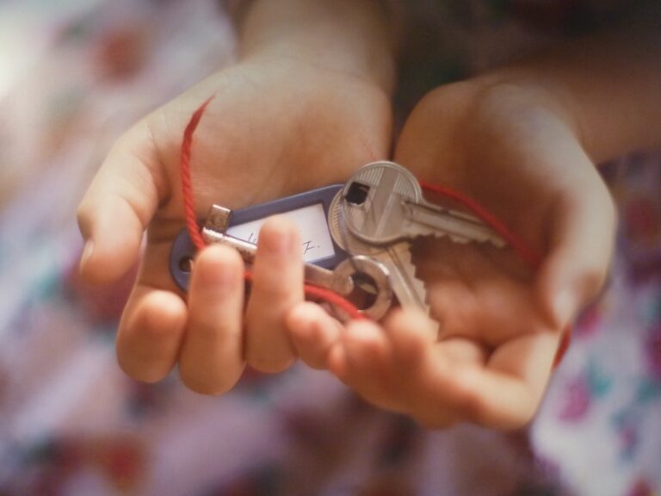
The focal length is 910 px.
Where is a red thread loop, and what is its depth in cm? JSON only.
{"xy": [325, 293], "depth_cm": 25.7}
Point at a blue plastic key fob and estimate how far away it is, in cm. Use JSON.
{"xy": [254, 219], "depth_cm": 27.8}
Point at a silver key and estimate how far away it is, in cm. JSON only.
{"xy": [311, 270], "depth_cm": 26.1}
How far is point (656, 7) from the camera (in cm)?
30.3
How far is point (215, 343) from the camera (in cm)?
25.3
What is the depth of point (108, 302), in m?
0.32
